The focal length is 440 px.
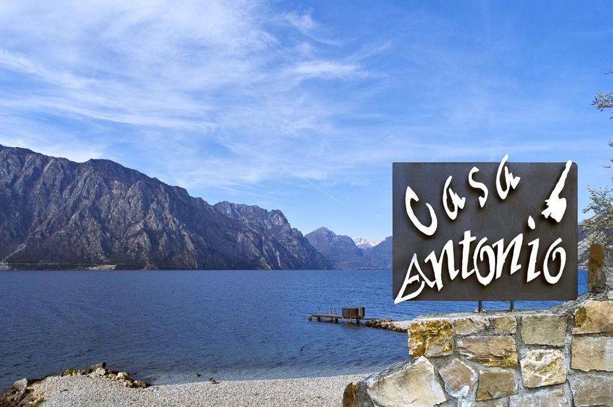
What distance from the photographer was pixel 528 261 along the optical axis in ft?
16.0

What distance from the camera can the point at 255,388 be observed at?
68.1ft

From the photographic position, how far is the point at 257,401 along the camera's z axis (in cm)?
1825

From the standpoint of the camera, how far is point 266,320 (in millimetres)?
49406

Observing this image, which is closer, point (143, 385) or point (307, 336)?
point (143, 385)

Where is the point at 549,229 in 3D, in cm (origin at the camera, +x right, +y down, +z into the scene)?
(270, 29, 490)

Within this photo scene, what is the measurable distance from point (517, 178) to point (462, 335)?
181 cm

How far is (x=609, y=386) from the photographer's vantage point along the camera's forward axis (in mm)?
4617

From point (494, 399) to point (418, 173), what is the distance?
2.47 m

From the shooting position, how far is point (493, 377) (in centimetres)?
450

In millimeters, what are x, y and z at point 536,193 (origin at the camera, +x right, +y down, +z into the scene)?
(2561, -113, 4914)

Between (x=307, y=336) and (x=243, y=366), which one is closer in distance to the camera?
(x=243, y=366)

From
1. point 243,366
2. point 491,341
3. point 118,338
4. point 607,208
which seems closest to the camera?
point 491,341

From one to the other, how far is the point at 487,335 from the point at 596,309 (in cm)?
119

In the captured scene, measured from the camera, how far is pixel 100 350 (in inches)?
1281

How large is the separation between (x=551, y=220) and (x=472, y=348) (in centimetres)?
170

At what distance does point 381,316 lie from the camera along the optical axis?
52812mm

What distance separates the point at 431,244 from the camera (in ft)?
16.0

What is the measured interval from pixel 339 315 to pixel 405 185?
45250 millimetres

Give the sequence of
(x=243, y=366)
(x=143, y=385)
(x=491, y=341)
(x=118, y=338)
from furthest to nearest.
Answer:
(x=118, y=338)
(x=243, y=366)
(x=143, y=385)
(x=491, y=341)

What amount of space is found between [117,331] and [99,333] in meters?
1.67

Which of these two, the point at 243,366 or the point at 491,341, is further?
the point at 243,366

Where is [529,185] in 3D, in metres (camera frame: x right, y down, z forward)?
(2.48, -0.20, 4.92)
